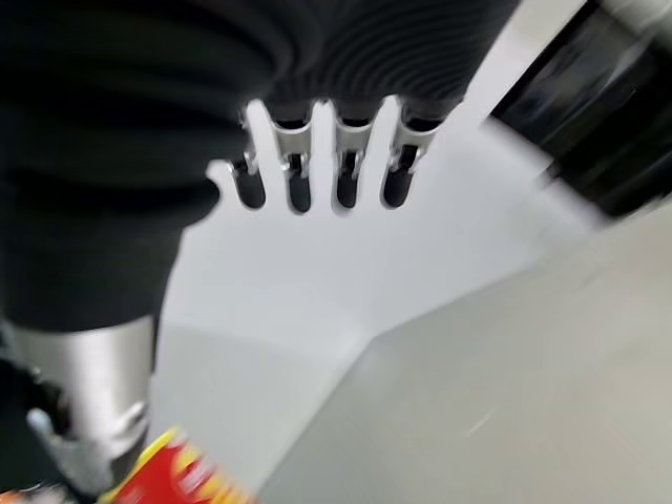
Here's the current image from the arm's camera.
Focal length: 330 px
Operator: Distance between the spot at (213, 159) and the spot at (174, 229) please
Use inches.
Robot: Straight line: 0.6 inches.
Operator: What distance is there between the spot at (164, 26) and the spot at (237, 380)? Use inches.
Robot: About 30.3 inches apart.
Operator: How far is the spot at (305, 339) from me, looking through this camera? Use inches.
Robot: Close to 30.8 inches.
Operator: Camera-to-spot at (206, 51) range? Use inches.
Robot: Roughly 1.9 inches.
Operator: How far apart, point to point, are the spot at (106, 68) and the spot at (305, 339)? Use inches.
Robot: My estimate is 30.0 inches.
Operator: In this image, is the spot at (106, 68) over 0.8 inches away from the camera?
Robot: yes
Operator: How far away from the viewer does the spot at (164, 26) sit? Use inches.
Robot: Roughly 1.8 inches from the viewpoint.
Operator: Estimate the distance from the camera to the spot at (213, 159). Use inches.
Robot: The depth is 2.4 inches.
